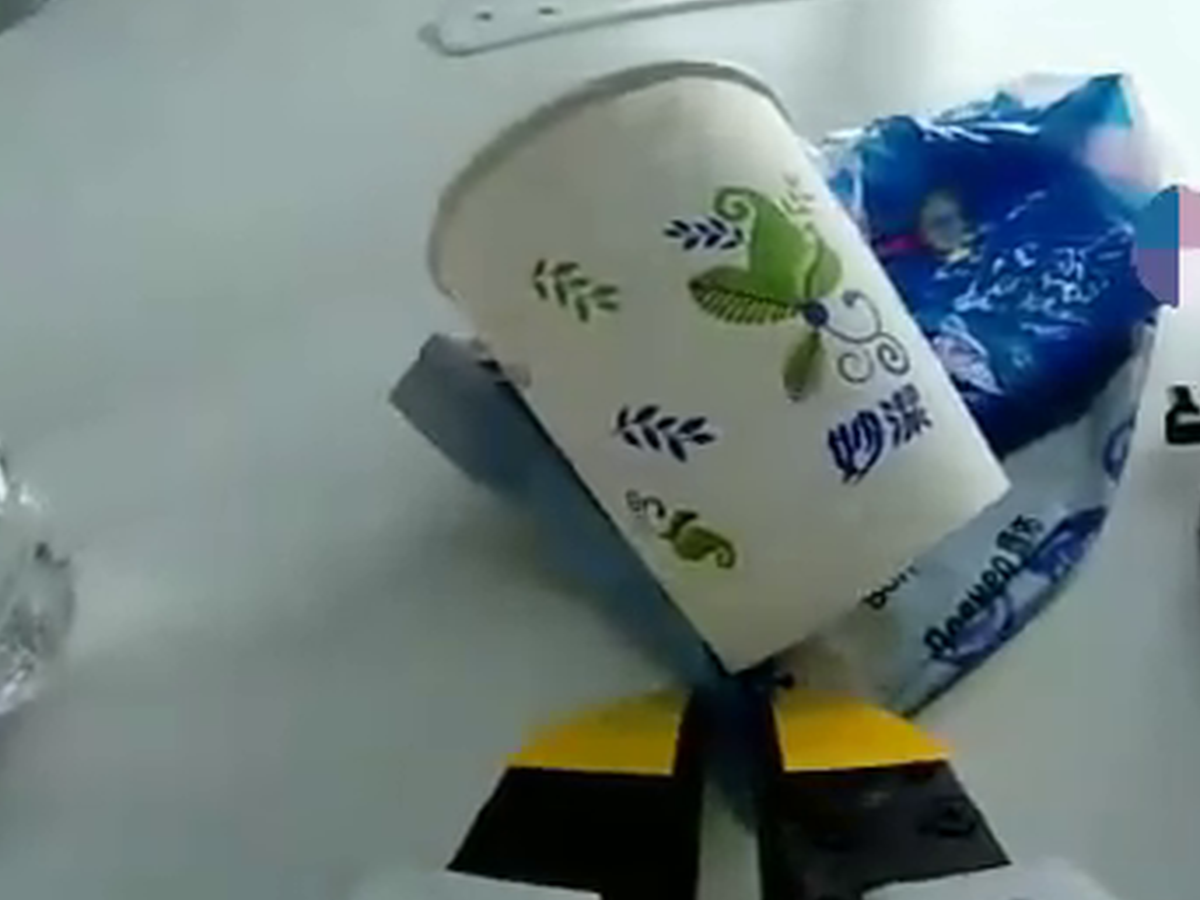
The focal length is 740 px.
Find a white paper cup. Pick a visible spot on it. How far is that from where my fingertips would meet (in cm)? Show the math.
Where the fingertips would meet: pixel (690, 668), depth ~ 12.4 cm
White paper cup: pixel (722, 362), depth ~ 9.9 cm
Ahead = object depth - fingertip depth = 9.9 - 12.4 = -2.5 cm
Right of the fingertips ~ 0.5 cm
Down from the fingertips ~ -5.3 cm
Straight-line distance = sqrt(ahead**2 + right**2 + down**2) = sqrt((-2.5)**2 + 0.5**2 + (-5.3)**2) = 5.9 cm
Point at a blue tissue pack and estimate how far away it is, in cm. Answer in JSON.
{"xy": [1019, 274], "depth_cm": 16.9}
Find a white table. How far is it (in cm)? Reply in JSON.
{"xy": [215, 152], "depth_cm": 24.8}
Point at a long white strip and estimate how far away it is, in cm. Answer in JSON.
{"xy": [638, 12], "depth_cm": 35.9}
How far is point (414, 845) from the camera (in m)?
0.102
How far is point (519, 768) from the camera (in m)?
0.085
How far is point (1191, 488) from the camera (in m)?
0.167
